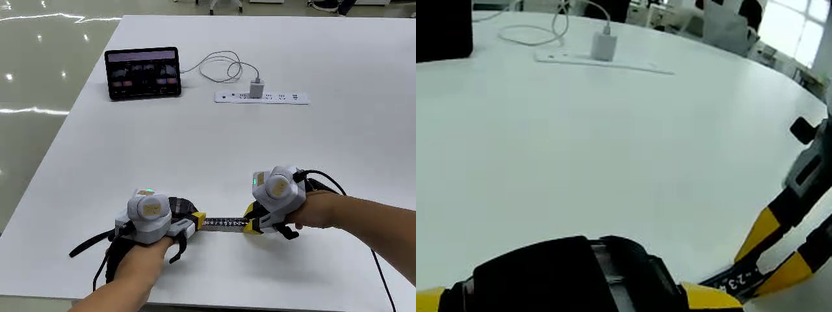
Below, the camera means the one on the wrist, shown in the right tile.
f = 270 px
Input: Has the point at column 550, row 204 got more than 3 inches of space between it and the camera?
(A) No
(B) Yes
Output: (B) Yes
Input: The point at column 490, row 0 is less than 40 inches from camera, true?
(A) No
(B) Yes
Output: (A) No
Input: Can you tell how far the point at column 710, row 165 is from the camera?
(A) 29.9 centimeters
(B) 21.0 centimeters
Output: (A) 29.9 centimeters
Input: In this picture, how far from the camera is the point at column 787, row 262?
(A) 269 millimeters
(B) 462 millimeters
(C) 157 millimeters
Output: (C) 157 millimeters
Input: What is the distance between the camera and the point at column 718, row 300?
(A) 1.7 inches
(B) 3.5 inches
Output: (B) 3.5 inches
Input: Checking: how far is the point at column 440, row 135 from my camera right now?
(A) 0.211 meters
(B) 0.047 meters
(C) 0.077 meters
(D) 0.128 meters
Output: (A) 0.211 meters
